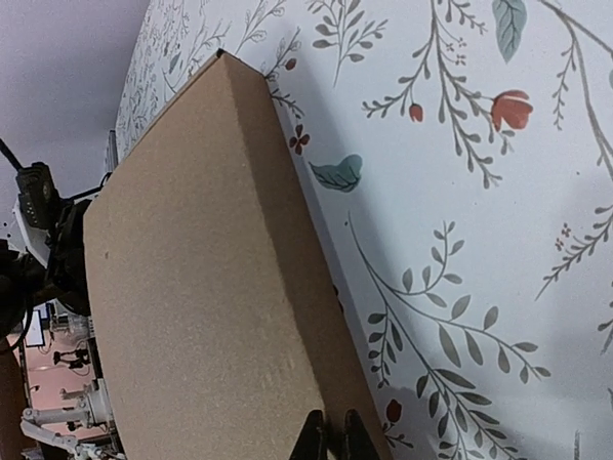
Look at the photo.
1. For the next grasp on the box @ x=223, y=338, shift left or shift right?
Left
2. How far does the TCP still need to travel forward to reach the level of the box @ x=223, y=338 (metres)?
~0.028 m
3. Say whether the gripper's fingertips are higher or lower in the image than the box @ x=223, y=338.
Lower
